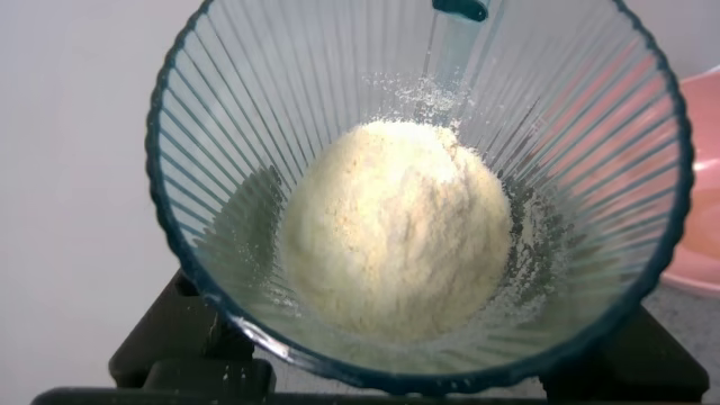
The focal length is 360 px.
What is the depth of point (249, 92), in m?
0.120
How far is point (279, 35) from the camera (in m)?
0.123
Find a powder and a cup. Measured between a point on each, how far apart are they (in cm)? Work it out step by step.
Powder: at (393, 230), depth ≈ 12.4 cm
Cup: at (416, 192), depth ≈ 12.8 cm
Offset in the image plane ≈ 1.5 cm
Depth offset = 12.8 − 12.4 = 0.4 cm
Total distance = √(offset in the image plane² + depth offset²) = √(1.5² + 0.4²) = 1.6 cm
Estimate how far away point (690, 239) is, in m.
0.240
